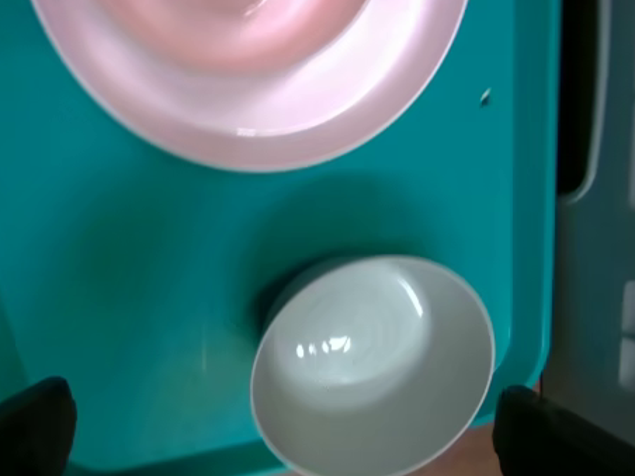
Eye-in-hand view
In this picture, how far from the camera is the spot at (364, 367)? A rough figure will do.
About 266 mm from the camera.
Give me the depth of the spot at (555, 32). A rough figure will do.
Approximately 228 mm.
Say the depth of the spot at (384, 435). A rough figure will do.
The spot at (384, 435) sits about 254 mm away.
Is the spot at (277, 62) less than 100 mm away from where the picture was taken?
No
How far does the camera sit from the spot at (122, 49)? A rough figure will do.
Its depth is about 190 mm.
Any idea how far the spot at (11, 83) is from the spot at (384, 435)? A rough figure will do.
roughly 255 mm
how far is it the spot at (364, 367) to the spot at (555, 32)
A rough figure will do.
199 mm or so.
